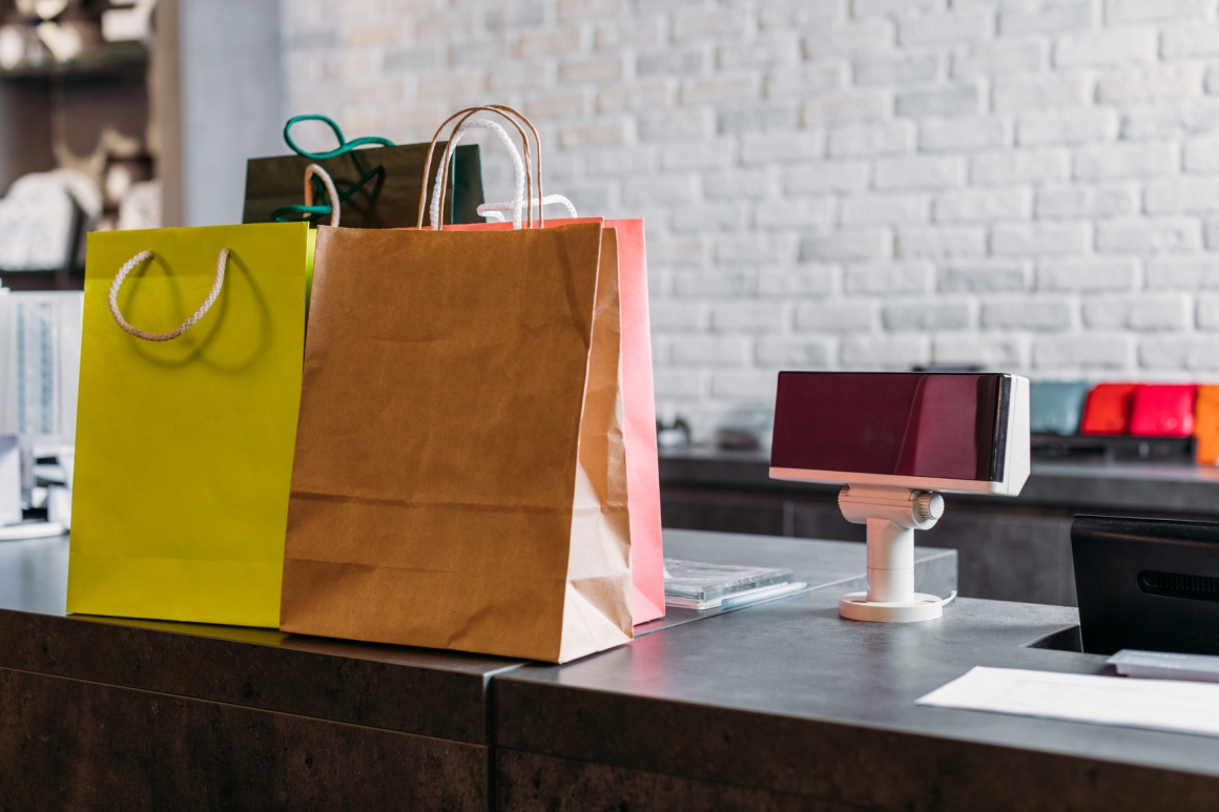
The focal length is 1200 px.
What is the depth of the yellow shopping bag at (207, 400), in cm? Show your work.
Opposite edges: (202, 227), (174, 621)
Real size: about 33.5 cm
Apparent size = sqrt((202 - 174)^2 + (621 - 227)^2) = 395 px
Distance = focal length * real size / apparent size = 1200 * 33.5 / 395 = 101.8 cm
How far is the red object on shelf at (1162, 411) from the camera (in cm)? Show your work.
Opposite edges: (1130, 411), (1194, 411)
Real size: about 12.8 cm
Apparent size = 1194 - 1130 = 64 px
Distance = focal length * real size / apparent size = 1200 * 12.8 / 64 = 240.0 cm
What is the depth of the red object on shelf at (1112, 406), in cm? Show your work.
Opposite edges: (1081, 432), (1138, 385)
Real size: about 15.3 cm
Apparent size = sqrt((1138 - 1081)^2 + (432 - 385)^2) = 74 px
Distance = focal length * real size / apparent size = 1200 * 15.3 / 74 = 248.1 cm
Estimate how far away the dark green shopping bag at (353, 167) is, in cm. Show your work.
Opposite edges: (247, 167), (482, 177)
Real size: about 23.8 cm
Apparent size = sqrt((482 - 247)^2 + (177 - 167)^2) = 235 px
Distance = focal length * real size / apparent size = 1200 * 23.8 / 235 = 121.5 cm
